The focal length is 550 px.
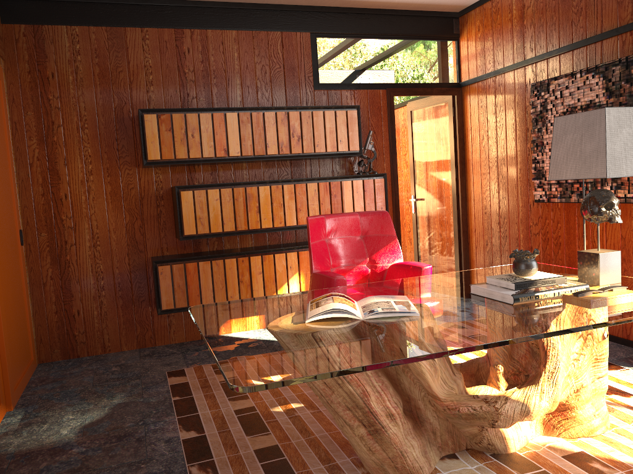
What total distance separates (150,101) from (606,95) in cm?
309

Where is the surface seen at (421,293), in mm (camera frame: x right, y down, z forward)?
(465, 249, 2416)

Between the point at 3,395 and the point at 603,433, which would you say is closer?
the point at 603,433

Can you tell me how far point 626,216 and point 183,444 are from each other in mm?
2893

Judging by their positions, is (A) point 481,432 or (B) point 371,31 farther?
(B) point 371,31

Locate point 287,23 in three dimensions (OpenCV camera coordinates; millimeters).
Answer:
(-233, -1700, 4350)

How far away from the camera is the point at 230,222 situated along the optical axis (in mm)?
3993

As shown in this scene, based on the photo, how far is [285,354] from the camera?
1.66 meters

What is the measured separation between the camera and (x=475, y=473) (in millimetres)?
2094

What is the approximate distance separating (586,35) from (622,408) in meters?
2.36

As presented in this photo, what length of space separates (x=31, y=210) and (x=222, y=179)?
53.7 inches

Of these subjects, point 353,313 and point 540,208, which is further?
point 540,208

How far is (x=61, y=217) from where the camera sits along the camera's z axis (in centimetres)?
392

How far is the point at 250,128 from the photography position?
400 cm

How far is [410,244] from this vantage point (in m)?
6.09

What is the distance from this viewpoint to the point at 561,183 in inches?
149

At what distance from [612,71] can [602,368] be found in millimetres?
1921

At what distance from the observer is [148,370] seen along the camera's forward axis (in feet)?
11.9

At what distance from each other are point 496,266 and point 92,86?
3022 millimetres

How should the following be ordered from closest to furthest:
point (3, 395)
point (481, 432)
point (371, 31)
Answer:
point (481, 432), point (3, 395), point (371, 31)

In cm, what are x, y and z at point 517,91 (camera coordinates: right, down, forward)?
(155, -113, 422)

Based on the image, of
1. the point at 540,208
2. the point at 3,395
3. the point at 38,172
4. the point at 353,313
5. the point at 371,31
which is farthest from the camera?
the point at 371,31

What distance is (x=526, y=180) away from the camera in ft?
13.9
